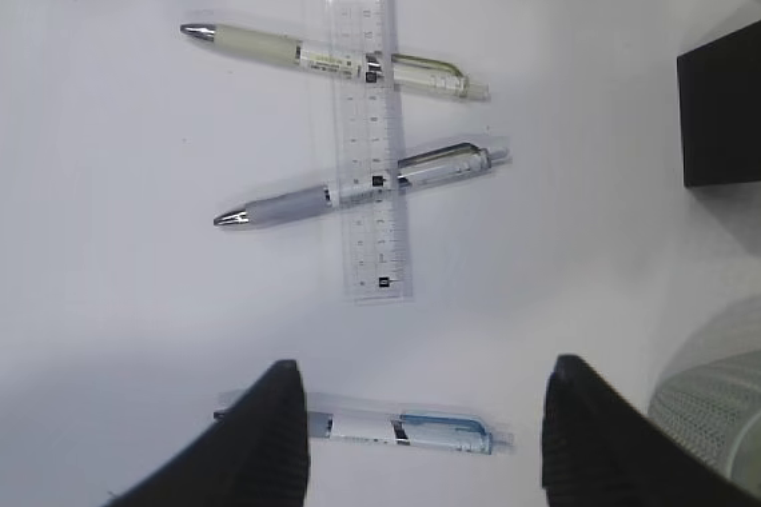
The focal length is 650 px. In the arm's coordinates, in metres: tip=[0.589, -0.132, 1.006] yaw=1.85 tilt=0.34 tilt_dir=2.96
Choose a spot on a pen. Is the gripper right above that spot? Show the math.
Pen: at (419, 74)
Where the gripper would land: (349, 238)
Offset right in the picture ≈ 0.036 m
Offset up in the picture ≈ 0.082 m
Picture right, in the arm's axes = (cos(yaw), sin(yaw)) = (cos(1.85), sin(1.85)) = (-0.276, 0.961)
Picture up, in the arm's axes = (-sin(yaw), cos(yaw)) = (-0.961, -0.276)
Move = offset right × picture right + offset up × picture up = 0.036 × (-0.276, 0.961) + 0.082 × (-0.961, -0.276) = (-0.089, 0.012) m
Goal = tip + move = (0.589, -0.132) + (-0.089, 0.012) = (0.500, -0.120) m
Length of the move = √((-0.089)² + 0.012²) = 0.090 m
Lined up (within 0.02 m)? 0.090 ≥ 0.02, so no
